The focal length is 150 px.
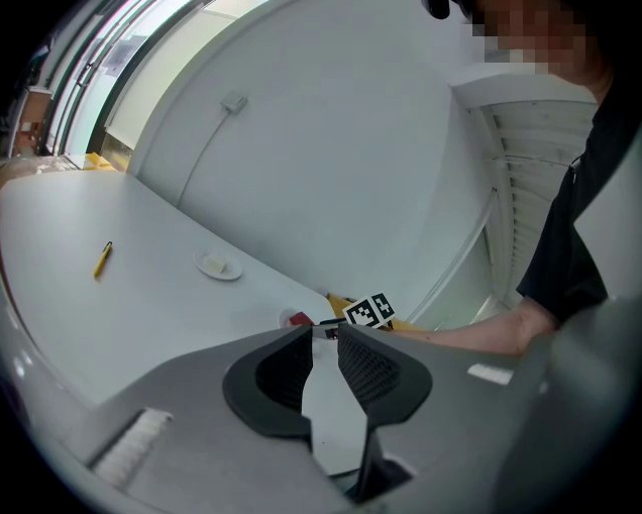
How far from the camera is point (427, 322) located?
1542 mm

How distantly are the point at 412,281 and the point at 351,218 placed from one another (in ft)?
2.509

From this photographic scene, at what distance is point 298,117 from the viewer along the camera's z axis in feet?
1.597

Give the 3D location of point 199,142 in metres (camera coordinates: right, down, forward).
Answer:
(-0.500, -0.465, 0.434)

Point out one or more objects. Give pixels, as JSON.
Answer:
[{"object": "meat", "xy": [297, 320]}]

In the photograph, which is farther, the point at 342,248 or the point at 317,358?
the point at 342,248

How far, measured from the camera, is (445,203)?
86.5 centimetres

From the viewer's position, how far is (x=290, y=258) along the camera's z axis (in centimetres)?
73.6

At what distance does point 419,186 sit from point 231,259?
3.322 ft

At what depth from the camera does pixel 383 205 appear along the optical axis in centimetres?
74.5

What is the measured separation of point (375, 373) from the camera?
0.203ft

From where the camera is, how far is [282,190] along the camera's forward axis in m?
0.601

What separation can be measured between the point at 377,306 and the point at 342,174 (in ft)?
1.927

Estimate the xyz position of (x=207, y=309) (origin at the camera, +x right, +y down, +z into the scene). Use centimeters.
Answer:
(-24.6, 11.5, 27.8)

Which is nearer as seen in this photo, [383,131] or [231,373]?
[231,373]

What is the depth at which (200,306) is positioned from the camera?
0.271m

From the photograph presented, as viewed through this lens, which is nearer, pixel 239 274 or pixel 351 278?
pixel 239 274

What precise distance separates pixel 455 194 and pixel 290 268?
4.178 feet
